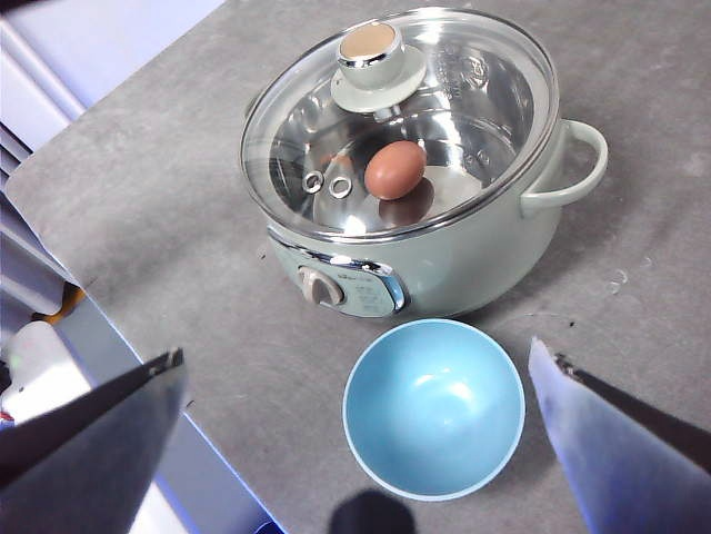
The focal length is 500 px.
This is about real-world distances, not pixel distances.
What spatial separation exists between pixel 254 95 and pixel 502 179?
0.476m

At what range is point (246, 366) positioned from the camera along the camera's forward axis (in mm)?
452

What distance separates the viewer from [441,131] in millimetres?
458

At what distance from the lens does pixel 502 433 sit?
1.063ft

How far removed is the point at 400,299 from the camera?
0.350m

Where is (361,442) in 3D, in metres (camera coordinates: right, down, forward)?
(-0.002, 0.119, 0.339)

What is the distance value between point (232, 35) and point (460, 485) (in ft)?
2.431

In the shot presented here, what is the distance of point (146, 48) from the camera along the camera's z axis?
138.2 centimetres

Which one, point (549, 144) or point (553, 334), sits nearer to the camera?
point (549, 144)

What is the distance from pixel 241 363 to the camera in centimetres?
45.5

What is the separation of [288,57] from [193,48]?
19.3 cm

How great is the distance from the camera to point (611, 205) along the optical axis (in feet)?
1.437

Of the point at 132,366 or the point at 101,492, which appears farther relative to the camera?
the point at 132,366

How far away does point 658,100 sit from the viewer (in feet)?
1.590

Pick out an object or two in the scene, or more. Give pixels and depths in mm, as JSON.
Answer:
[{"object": "plate", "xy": [433, 406], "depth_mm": 372}]

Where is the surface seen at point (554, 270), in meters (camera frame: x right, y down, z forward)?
(0.159, 0.005, 0.419)

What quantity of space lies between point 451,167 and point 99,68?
1.288 m

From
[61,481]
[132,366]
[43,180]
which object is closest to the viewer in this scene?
[61,481]
